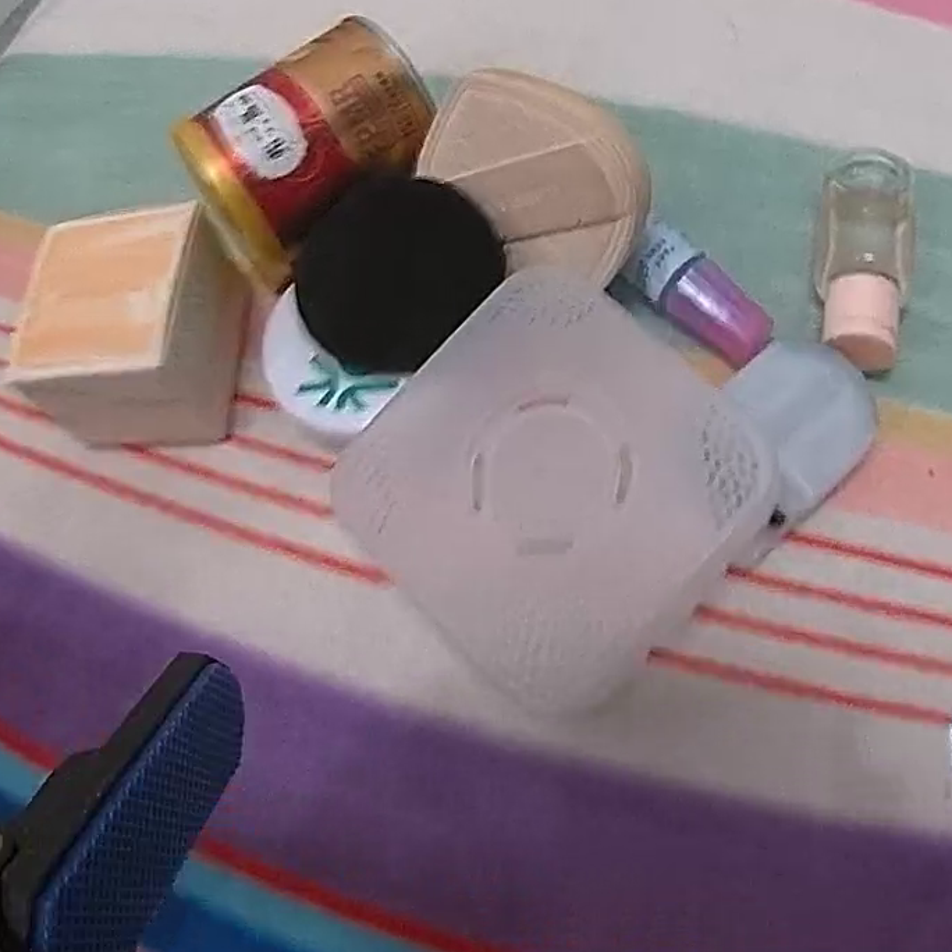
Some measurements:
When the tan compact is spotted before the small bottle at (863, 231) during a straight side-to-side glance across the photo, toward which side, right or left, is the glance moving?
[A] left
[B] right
B
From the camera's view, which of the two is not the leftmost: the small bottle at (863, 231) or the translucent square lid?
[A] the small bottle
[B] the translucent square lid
A
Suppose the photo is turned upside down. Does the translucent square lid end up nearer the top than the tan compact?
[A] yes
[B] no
A
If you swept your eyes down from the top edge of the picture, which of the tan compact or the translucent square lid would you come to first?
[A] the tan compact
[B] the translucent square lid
A
